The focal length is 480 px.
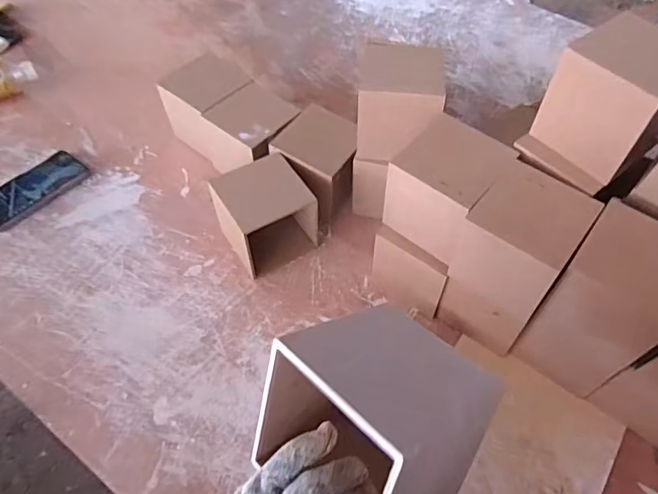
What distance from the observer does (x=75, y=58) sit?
3.297 ft

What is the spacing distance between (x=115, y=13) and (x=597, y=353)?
113.9 cm

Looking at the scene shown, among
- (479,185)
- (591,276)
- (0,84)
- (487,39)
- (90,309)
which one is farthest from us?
(487,39)

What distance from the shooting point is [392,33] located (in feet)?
3.49

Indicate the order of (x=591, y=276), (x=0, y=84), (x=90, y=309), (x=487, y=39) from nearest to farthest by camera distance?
(x=591, y=276), (x=90, y=309), (x=0, y=84), (x=487, y=39)

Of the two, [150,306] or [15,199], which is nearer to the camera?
[150,306]

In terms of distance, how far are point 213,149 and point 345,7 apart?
535mm

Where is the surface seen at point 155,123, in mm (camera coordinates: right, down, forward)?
(-312, -223, 910)

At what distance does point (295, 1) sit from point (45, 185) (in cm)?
67.8

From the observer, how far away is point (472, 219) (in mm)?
495

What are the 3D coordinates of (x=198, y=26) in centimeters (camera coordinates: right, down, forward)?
(-27.6, -47.0, 107.8)

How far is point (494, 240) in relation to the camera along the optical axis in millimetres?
491

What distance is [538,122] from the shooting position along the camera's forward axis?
1.773 feet

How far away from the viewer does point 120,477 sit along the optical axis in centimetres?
56.0

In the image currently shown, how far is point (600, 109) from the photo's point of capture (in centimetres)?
47.5

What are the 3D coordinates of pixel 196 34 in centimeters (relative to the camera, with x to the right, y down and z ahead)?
(-27.8, -44.9, 106.7)

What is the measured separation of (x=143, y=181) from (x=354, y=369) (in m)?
0.65

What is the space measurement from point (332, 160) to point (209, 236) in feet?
0.72

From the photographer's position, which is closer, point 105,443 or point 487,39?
point 105,443

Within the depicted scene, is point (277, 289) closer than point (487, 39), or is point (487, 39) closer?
point (277, 289)

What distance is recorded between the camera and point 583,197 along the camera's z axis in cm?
50.4

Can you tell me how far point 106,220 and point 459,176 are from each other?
548 mm

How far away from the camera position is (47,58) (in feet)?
3.28
